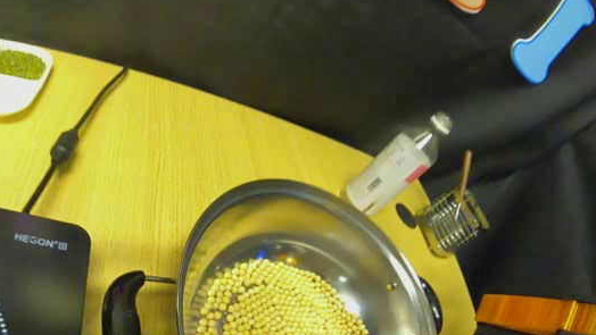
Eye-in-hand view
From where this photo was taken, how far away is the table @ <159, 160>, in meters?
Approx. 0.350 meters
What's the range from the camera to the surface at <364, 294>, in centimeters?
Approx. 34.9 centimeters
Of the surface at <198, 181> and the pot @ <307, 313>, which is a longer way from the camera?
The surface at <198, 181>
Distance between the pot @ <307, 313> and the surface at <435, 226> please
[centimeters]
Approx. 36.5 centimeters
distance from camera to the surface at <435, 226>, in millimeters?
Approx. 592 millimeters
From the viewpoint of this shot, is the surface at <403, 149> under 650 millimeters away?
Yes
